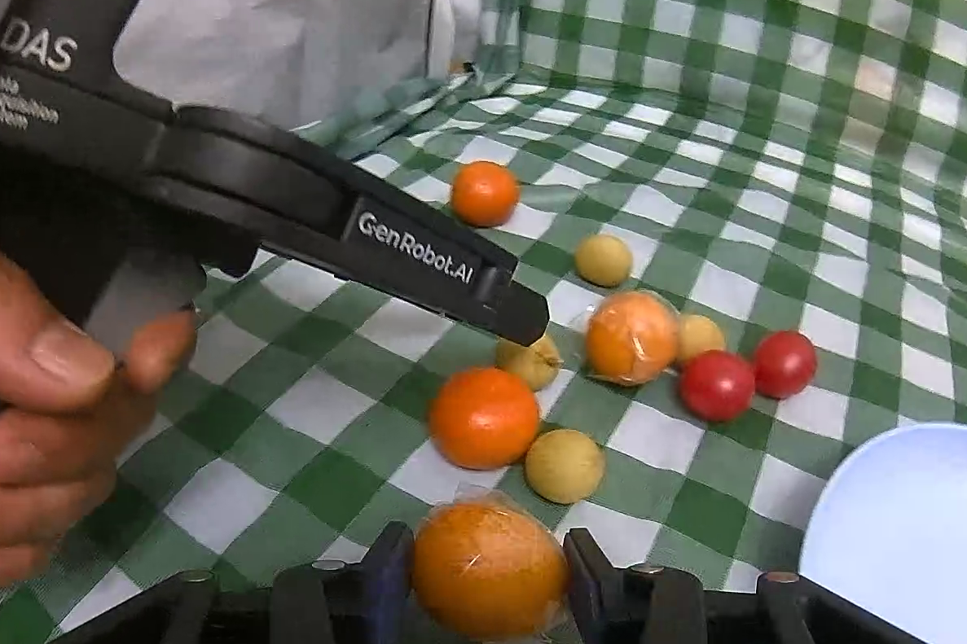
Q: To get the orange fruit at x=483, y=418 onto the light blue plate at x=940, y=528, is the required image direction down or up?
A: down
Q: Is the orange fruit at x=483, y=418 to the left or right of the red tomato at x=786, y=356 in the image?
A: left
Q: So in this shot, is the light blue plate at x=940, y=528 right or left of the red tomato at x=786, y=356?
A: right
